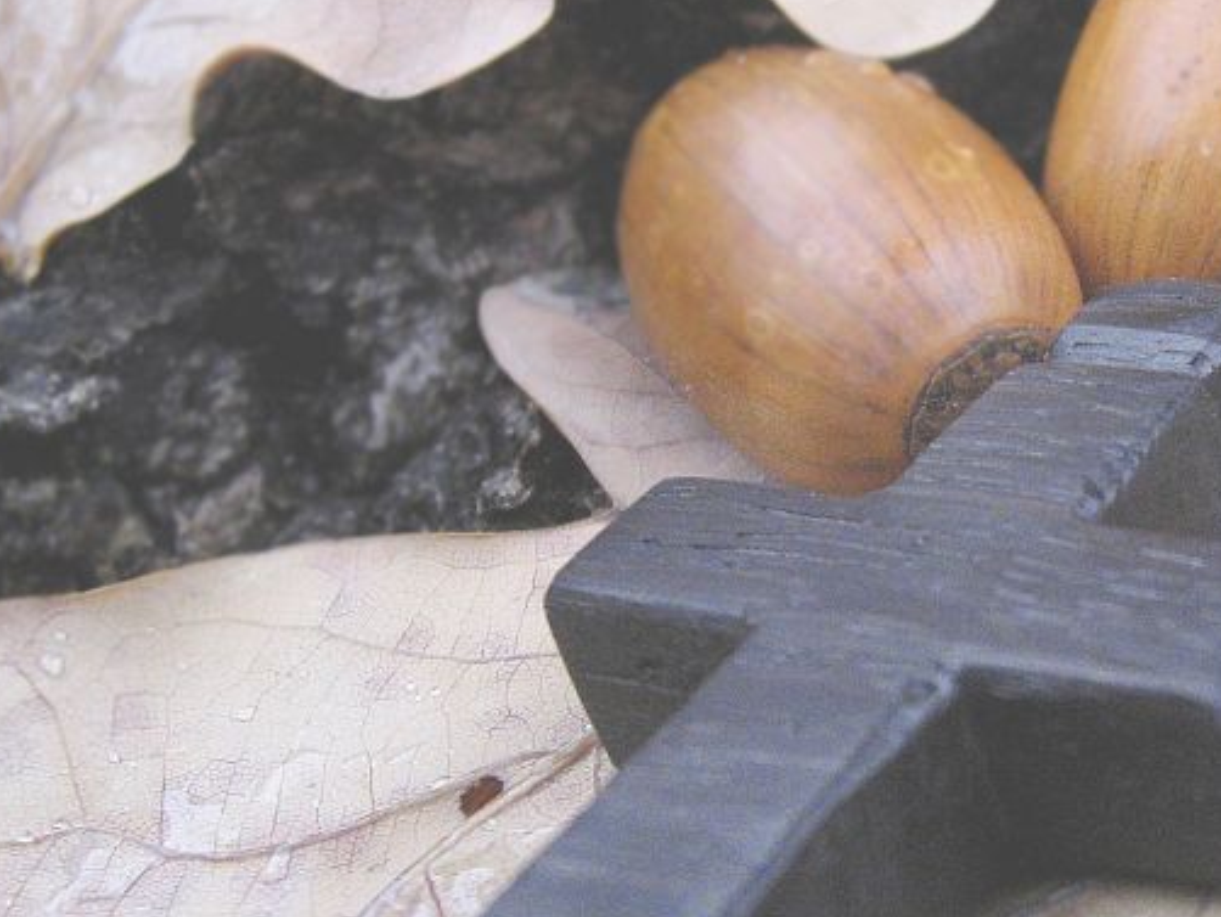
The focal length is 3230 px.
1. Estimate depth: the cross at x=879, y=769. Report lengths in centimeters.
Roughly 11.6 centimeters.
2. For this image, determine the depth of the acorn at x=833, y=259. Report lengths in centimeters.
Roughly 14.1 centimeters.
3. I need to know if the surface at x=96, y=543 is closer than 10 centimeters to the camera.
No.
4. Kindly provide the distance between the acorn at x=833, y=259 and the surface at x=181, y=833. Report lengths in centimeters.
Roughly 3.7 centimeters.
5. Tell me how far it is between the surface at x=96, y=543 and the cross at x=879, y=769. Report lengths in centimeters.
Roughly 5.6 centimeters.
